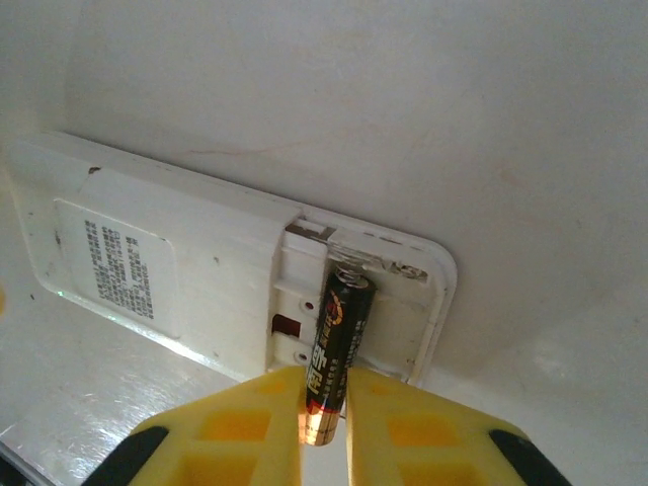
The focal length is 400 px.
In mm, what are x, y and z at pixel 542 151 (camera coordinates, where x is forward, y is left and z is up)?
(70, -39, 16)

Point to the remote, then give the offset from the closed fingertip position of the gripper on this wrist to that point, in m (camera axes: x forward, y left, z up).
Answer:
[218,254], offset (-0.004, 0.025, 0.031)

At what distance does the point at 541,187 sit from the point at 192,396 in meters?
0.13

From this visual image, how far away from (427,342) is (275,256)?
0.04m

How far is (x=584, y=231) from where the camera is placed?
2.84 inches

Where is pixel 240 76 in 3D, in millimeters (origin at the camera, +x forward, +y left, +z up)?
(89, 18, 38)

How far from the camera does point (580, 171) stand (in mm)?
69

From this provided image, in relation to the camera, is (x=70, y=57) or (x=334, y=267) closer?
(x=334, y=267)

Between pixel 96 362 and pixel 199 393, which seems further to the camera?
pixel 96 362

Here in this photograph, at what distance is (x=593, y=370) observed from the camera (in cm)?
8.1

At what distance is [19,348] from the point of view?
0.640ft

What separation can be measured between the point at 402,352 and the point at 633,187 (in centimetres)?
5.3

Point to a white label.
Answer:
(111, 268)

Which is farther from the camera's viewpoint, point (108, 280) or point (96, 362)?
point (96, 362)

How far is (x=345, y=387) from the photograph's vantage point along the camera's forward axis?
9.3 cm

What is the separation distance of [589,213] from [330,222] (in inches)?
1.95

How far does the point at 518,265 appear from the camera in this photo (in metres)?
0.08

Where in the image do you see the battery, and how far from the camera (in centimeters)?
(339,349), 8.5 centimeters

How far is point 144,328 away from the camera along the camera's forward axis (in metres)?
0.11

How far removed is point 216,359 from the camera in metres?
0.10
